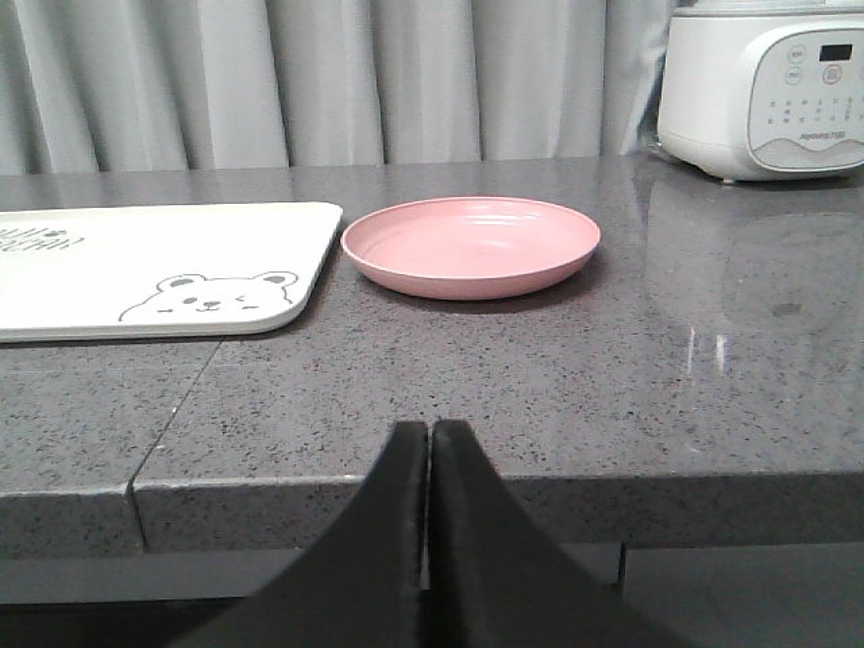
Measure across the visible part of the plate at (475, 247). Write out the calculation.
Real span ≈ 18.8 cm
Edge pixels: (348, 254), (598, 242)
Span in pixels = √((598 - 348)² + (254 - 242)²) = 250 px
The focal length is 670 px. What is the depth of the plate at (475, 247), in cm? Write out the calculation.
Depth = focal length · real span / span in pixels = 670 · 18.8 / 250 = 50.4 cm
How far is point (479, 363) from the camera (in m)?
0.388
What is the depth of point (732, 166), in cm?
69.8
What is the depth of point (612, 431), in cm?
32.5
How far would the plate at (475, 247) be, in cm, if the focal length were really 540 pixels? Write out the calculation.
Depth = focal length · real span / span in pixels = 540 · 18.8 / 250 = 40.6 cm
